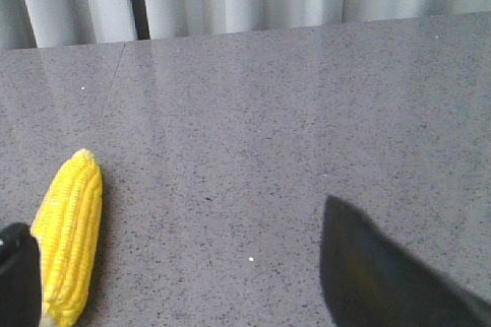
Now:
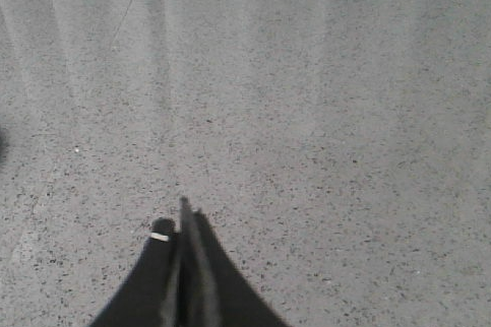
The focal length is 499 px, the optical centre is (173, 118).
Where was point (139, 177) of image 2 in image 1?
[141, 273]
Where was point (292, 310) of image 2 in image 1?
out of view
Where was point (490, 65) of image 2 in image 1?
[488, 118]
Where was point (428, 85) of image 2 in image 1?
[428, 146]
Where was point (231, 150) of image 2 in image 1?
[233, 235]
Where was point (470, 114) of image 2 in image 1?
[473, 179]
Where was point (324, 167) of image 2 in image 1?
hidden
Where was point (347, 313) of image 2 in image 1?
out of view
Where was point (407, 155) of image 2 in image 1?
[413, 234]
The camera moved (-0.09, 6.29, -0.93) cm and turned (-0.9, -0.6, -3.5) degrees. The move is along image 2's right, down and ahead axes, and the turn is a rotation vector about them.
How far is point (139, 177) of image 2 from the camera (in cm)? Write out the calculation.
In image 1: (141, 273)
Lens distortion: small
Without the rotation = (141, 273) rotated by (0.9, 0.6, 3.5) degrees = (137, 262)
Disparity in y = 262 − 177 = 85 px
Pixels from centre = 262 − 118 = 144 px
Depth = (focal length × move down − pixels from centre × move ahead) / disparity = (499 × 6.29 − 144 × (-0.93)) / 85 = (3138.71 − (-133.92)) / 85 = 3272.63 / 85 = 38.5 cm
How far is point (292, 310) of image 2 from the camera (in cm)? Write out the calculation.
In image 1: out of view, so can't triangulate
Estimated depth ≈ 28.2 cm
